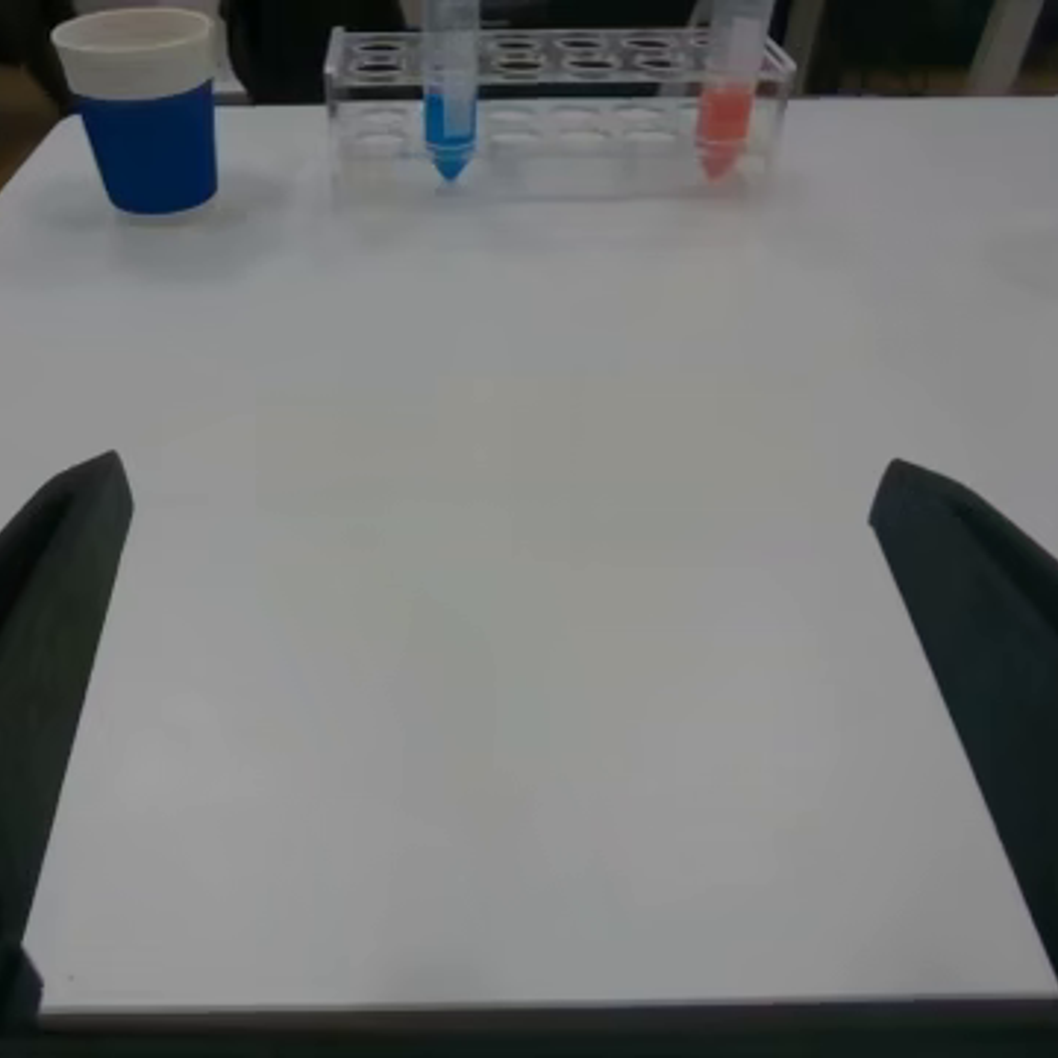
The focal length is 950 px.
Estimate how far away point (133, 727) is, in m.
0.269
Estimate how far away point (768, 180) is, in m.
0.534
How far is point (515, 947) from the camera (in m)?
0.222
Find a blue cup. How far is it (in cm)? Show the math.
Location: (133, 54)
Opposite edges: (79, 113), (211, 110)
Span in the image = sqrt((211 - 79)^2 + (113 - 110)^2) = 132 px
True span ≈ 6.4 cm
Distance from the camera = focal length * true span / span in the image = 950 * 6.4 / 132 = 46.1 cm
